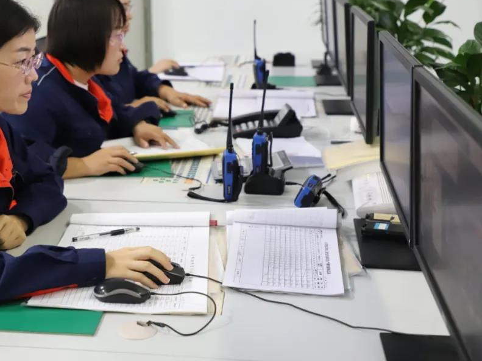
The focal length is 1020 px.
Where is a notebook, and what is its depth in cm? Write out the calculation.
Pixel: (153, 234)
Edges: (27, 302), (208, 251)
Size in the image = sqrt((208 - 27)**2 + (302 - 251)**2) = 188 px
Actual size ~ 35.4 cm
Distance = focal length * actual size / size in the image = 1020 * 35.4 / 188 = 192.1 cm
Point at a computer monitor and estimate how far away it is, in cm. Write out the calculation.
Pixel: (397, 123)
Edges: (389, 33), (411, 244)
Size in the image = sqrt((411 - 389)**2 + (244 - 33)**2) = 212 px
Actual size ~ 37.5 cm
Distance = focal length * actual size / size in the image = 1020 * 37.5 / 212 = 180.4 cm
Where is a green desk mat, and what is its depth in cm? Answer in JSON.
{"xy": [32, 319], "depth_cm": 166.4}
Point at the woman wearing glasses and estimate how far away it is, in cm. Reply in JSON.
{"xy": [80, 91], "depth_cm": 257.3}
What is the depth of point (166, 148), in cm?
251.9
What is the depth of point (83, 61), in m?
2.553
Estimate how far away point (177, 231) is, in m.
1.969
